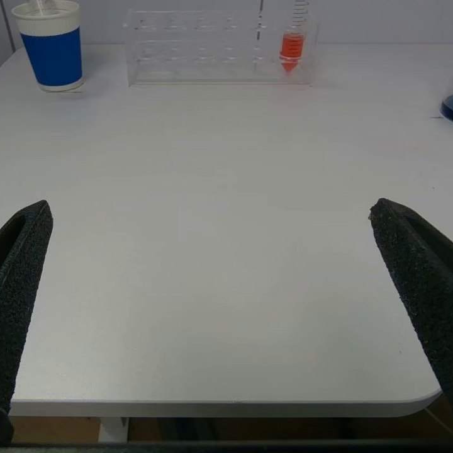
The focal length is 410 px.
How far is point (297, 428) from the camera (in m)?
0.22
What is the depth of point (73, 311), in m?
0.26
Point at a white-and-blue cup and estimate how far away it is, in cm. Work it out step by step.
Position in the image: (62, 74)
Edges: (24, 46), (80, 44)
Size in the image = √((80 − 24)² + (46 − 44)²) = 56 px
Actual size ≈ 6.5 cm
Depth = focal length × actual size ÷ size in the image = 410 × 6.5 ÷ 56 = 47.6 cm
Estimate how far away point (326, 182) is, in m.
0.36
